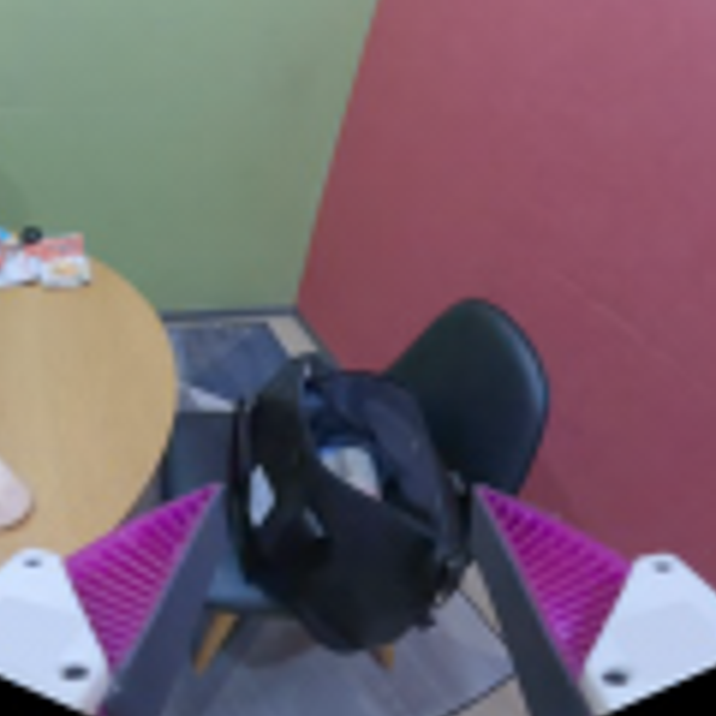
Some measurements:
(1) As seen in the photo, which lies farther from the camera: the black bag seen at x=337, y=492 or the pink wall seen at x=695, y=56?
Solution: The pink wall is further.
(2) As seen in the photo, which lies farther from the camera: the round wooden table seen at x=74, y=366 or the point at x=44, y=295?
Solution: The point at x=44, y=295 is further.
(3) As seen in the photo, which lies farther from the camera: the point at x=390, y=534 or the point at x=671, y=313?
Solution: The point at x=671, y=313 is further.
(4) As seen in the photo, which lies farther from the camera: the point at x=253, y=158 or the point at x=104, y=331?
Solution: The point at x=253, y=158 is further.
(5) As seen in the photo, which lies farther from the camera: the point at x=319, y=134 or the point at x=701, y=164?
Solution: The point at x=319, y=134 is further.
